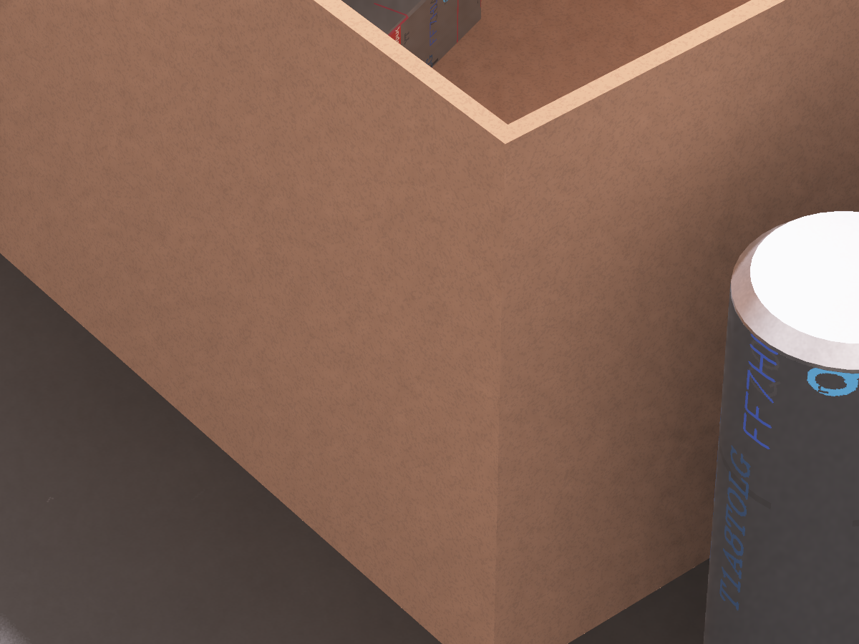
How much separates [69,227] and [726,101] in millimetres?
221

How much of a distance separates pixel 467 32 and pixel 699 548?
0.740 ft

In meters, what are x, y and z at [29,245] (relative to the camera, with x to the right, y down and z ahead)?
(-0.109, -0.021, 1.023)

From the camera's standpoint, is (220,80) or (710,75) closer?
(710,75)

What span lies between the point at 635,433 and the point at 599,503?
2.0cm

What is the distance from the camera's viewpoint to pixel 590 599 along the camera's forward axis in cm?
92.6

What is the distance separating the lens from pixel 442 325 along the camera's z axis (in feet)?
2.825

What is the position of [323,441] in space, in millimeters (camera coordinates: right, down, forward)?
(-26, 30, 934)

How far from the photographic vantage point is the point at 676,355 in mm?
893

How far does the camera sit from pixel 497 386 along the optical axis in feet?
2.800

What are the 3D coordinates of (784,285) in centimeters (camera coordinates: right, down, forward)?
(7.8, -0.8, 82.6)

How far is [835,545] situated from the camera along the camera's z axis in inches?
33.34

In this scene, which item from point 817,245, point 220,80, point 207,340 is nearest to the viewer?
point 817,245

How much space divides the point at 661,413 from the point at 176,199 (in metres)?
0.136

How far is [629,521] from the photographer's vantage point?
918mm

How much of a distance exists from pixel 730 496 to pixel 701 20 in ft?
0.954

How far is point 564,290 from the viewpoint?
2.786ft

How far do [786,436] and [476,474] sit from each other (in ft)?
0.275

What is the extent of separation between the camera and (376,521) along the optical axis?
93.0 centimetres

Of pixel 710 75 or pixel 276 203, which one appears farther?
pixel 276 203

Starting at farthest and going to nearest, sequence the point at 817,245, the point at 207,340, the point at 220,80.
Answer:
the point at 207,340 → the point at 220,80 → the point at 817,245

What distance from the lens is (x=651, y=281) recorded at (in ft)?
2.854
